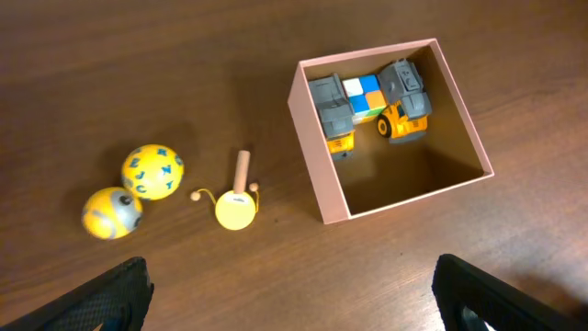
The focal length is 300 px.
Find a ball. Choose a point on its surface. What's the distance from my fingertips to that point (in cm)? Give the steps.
Where the fingertips would meet: pixel (291, 271), depth ≈ 9.5 cm
Ball: pixel (153, 165), depth ≈ 32.8 cm
Forward = object depth - fingertip depth = 32.8 - 9.5 = 23.3 cm
Right of the fingertips ≈ -15.4 cm
Down from the fingertips ≈ -3.5 cm
Distance = sqrt(forward^2 + right^2 + down^2) = sqrt(23.3^2 + (-15.4)^2 + (-3.5)^2) = 28.1 cm
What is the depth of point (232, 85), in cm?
43.5
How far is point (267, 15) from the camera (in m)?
0.473
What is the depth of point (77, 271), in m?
0.346
